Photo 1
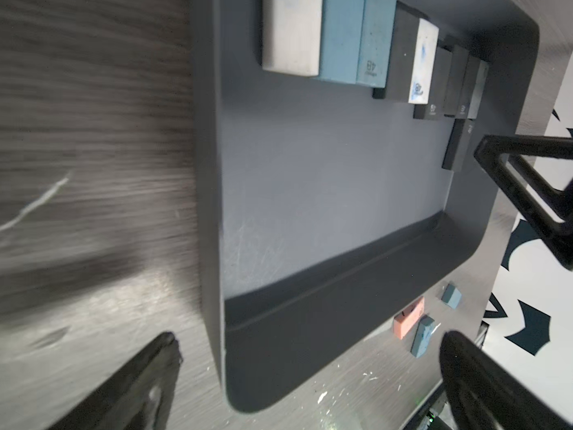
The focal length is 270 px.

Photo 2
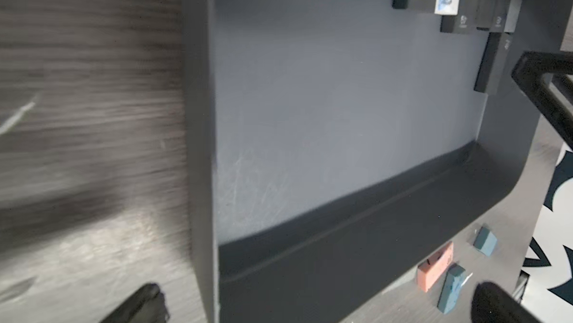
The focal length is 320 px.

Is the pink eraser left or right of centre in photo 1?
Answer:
right
